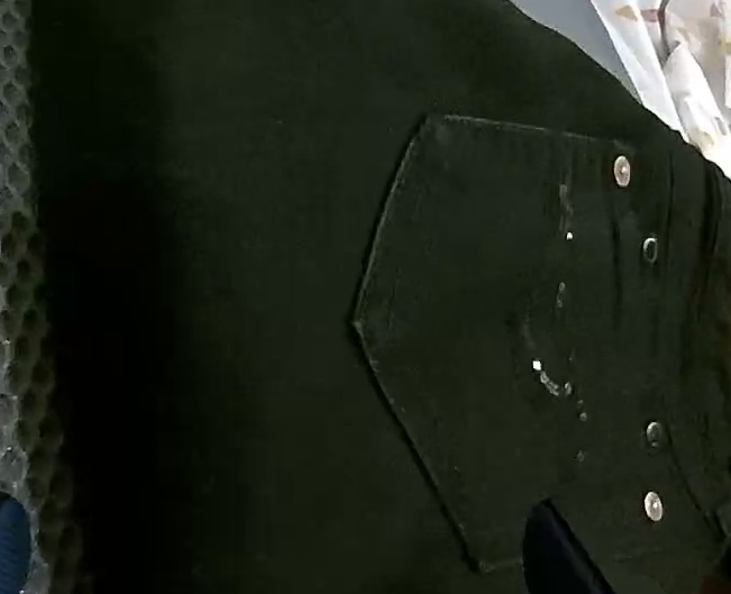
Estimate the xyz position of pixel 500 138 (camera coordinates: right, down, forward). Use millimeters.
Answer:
(33, -38, 164)

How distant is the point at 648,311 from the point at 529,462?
0.083m

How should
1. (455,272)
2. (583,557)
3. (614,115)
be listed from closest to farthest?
1. (583,557)
2. (455,272)
3. (614,115)

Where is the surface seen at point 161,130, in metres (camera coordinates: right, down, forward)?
(-0.034, -0.028, 0.111)

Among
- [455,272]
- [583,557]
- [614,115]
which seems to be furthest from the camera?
[614,115]

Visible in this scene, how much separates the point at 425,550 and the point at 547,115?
11.5 centimetres

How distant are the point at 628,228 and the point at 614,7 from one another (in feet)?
2.415

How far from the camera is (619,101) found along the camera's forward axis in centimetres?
19.8

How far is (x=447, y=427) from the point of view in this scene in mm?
137

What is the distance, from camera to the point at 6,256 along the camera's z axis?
124 millimetres

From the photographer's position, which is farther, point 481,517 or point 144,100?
point 481,517

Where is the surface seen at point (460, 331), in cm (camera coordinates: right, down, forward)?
(2.0, 0.7, 14.6)

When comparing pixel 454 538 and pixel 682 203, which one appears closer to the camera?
pixel 454 538

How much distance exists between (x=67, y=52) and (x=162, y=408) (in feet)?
0.230

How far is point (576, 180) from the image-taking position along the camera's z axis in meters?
0.183

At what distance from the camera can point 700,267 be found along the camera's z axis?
0.235m

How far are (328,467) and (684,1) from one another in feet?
3.136

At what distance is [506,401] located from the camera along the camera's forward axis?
0.501 ft

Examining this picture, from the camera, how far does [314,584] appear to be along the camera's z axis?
0.355 ft

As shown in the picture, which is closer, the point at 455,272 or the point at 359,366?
the point at 359,366

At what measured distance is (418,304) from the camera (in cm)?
13.9

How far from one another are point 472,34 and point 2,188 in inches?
4.47

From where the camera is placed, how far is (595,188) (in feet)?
0.621
